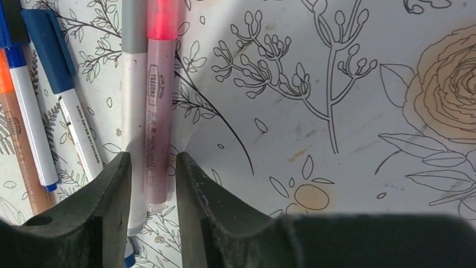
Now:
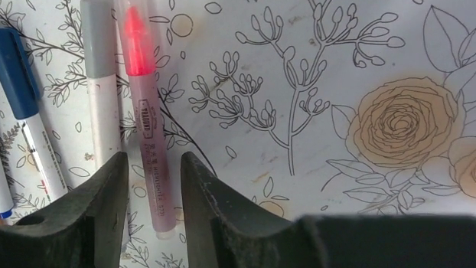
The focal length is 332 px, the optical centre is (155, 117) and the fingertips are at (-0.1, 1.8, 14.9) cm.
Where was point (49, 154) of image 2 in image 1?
[83, 128]
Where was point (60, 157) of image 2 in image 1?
[95, 133]
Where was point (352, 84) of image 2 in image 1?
[406, 36]
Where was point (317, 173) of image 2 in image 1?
[368, 151]
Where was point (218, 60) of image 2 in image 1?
[239, 22]
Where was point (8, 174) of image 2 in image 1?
[53, 150]
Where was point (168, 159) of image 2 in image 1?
[194, 134]
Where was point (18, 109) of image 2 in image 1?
[54, 84]
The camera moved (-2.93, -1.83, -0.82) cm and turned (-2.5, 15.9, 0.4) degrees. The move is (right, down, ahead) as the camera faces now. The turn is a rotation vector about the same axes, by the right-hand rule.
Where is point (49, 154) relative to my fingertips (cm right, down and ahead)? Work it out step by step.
In image 1: (83, 128)
Lens distortion: small
With the camera's turn undone = (83, 128) rotated by (2.5, -15.9, -0.4) degrees = (-22, 115)
Shift in x = -22 - 49 = -71 px
Pixels from centre = -22 - 155 = -177 px
Depth = (focal length · move right - pixels from centre · move ahead) / shift = (332 · (-2.93) - (-177) · (-0.82)) / (-71) = (-972.76 - 145.14) / (-71) = -1117.9 / (-71) = 15.7 cm
Right of the camera = (x - centre x) · depth / focal length = (49 - 155) · 15.7 / 332 = -5.0 cm
Down from the camera = (y - centre y) · depth / focal length = (154 - 117) · 15.7 / 332 = 1.7 cm
Offset = (right, down, depth) - fingertips = (-5.0, 1.7, 15.7) - (-0.1, 1.8, 14.9) = (-4.9, -0.1, 0.8) cm
Would the fingertips close on that exact spot? maybe
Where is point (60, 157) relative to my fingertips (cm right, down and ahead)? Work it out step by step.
In image 1: (95, 133)
Lens distortion: small
With the camera's turn undone = (95, 133) rotated by (2.5, -15.9, -0.4) degrees = (-8, 120)
Shift in x = -8 - 60 = -68 px
Pixels from centre = -8 - 155 = -163 px
Depth = (focal length · move right - pixels from centre · move ahead) / shift = (332 · (-2.93) - (-163) · (-0.82)) / (-68) = (-972.76 - 133.66) / (-68) = -1106.42 / (-68) = 16.3 cm
Right of the camera = (x - centre x) · depth / focal length = (60 - 155) · 16.3 / 332 = -4.7 cm
Down from the camera = (y - centre y) · depth / focal length = (157 - 117) · 16.3 / 332 = 2.0 cm
Offset = (right, down, depth) - fingertips = (-4.7, 2.0, 16.3) - (-0.1, 1.8, 14.9) = (-4.6, 0.2, 1.4) cm
Would the fingertips close on that exact spot? maybe
